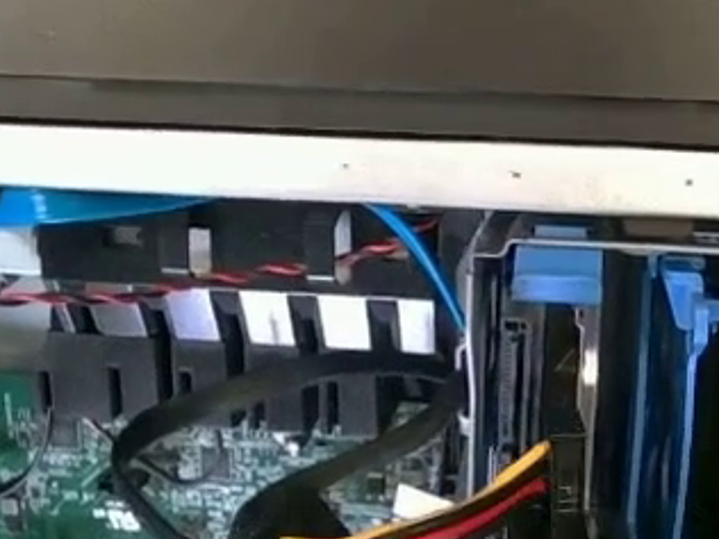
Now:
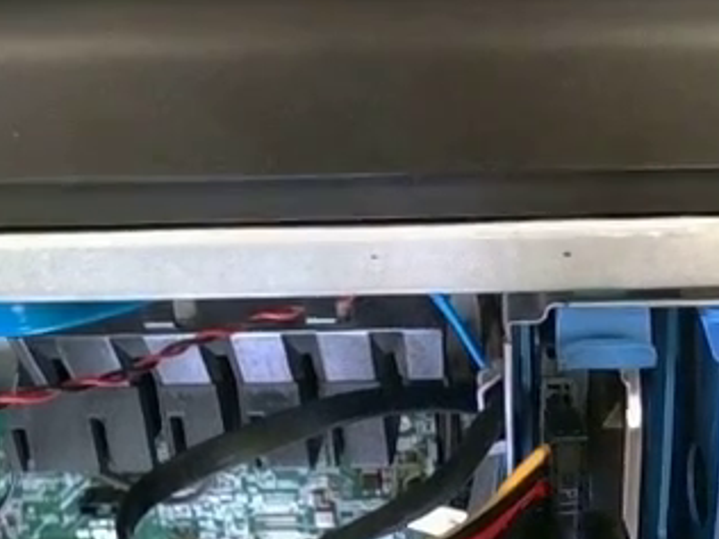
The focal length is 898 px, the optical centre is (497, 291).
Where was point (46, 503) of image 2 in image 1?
[69, 479]
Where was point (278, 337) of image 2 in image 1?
[284, 298]
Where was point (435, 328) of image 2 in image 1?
[427, 299]
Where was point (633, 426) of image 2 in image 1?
[588, 382]
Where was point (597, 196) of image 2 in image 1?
[545, 121]
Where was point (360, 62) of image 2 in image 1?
out of view
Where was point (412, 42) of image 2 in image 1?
out of view
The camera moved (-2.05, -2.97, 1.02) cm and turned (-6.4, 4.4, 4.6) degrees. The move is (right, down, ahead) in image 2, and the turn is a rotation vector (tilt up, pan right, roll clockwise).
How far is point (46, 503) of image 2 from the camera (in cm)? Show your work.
Match in image 1: (69, 479)
Lens distortion: small
With the camera's turn undone = (69, 479) rotated by (6.4, -4.4, -4.6) degrees = (4, 419)
Shift in y = 419 − 503 = -84 px
Pixels from centre = 419 − 291 = 128 px
Depth = (focal length × move down − pixels from centre × move ahead) / shift = (898 × (-2.97) − 128 × 1.02) / (-84) = (-2667.06 − 130.56) / (-84) = -2797.62 / (-84) = 33.3 cm
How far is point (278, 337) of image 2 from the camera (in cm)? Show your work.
Match in image 1: (284, 298)
Lens distortion: small
With the camera's turn undone = (284, 298) rotated by (6.4, -4.4, -4.6) degrees = (206, 217)
Shift in y = 217 − 337 = -120 px
Pixels from centre = 217 − 291 = -74 px
Depth = (focal length × move down − pixels from centre × move ahead) / shift = (898 × (-2.97) − (-74) × 1.02) / (-120) = (-2667.06 − (-75.48)) / (-120) = -2591.58 / (-120) = 21.6 cm
